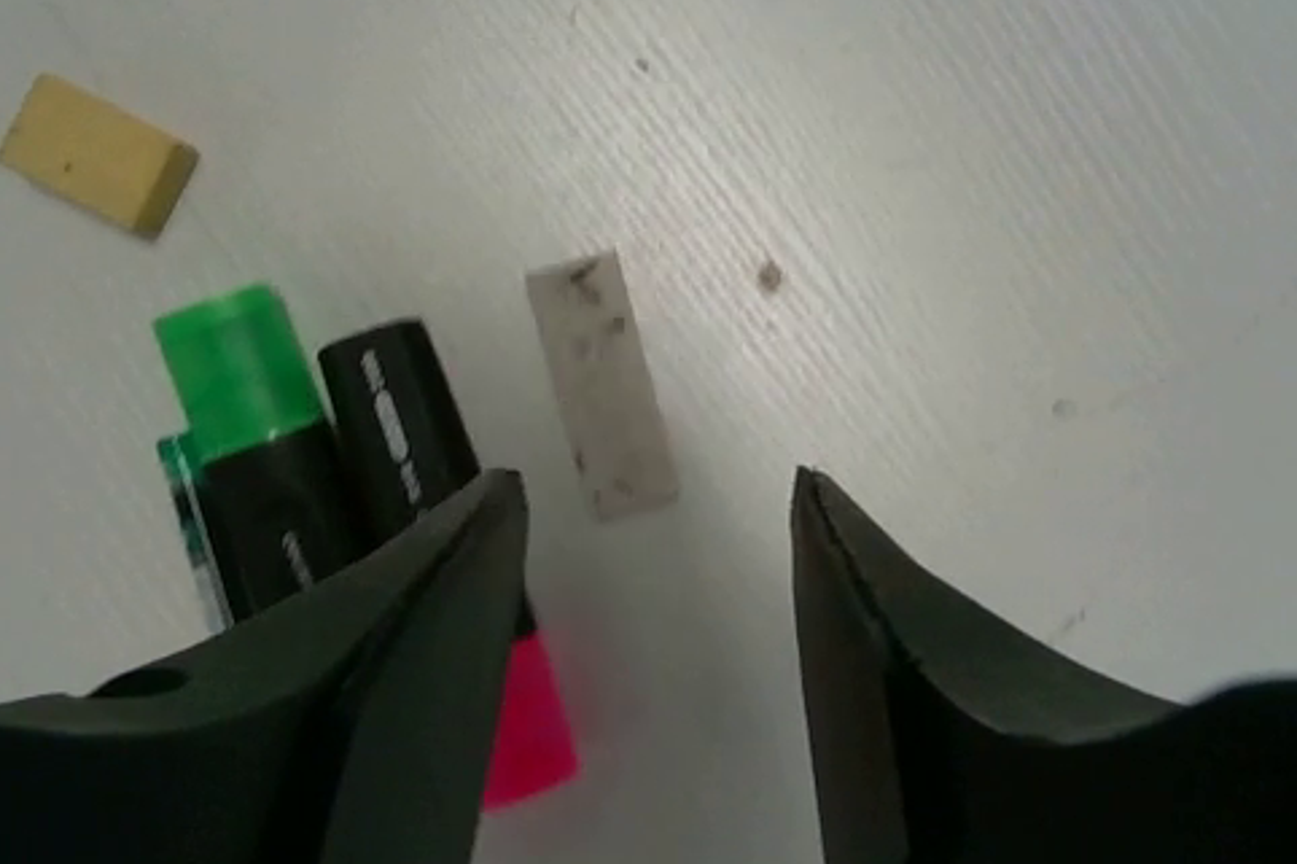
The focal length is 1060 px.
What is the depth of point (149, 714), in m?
0.06
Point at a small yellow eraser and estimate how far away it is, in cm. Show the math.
Position in the image: (73, 144)
Edges: (73, 203), (122, 110)
Size in pixels = sqrt((122 - 73)**2 + (203 - 110)**2) = 105 px
Real size ~ 2.2 cm
Depth = focal length * real size / size in pixels = 1060 * 2.2 / 105 = 22.2 cm
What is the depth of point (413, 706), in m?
0.09
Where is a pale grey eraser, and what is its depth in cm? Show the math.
Position in the image: (601, 375)
Edges: (569, 262), (637, 511)
Size in pixels = sqrt((637 - 569)**2 + (511 - 262)**2) = 258 px
Real size ~ 5.6 cm
Depth = focal length * real size / size in pixels = 1060 * 5.6 / 258 = 23.0 cm
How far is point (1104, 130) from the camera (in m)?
0.24
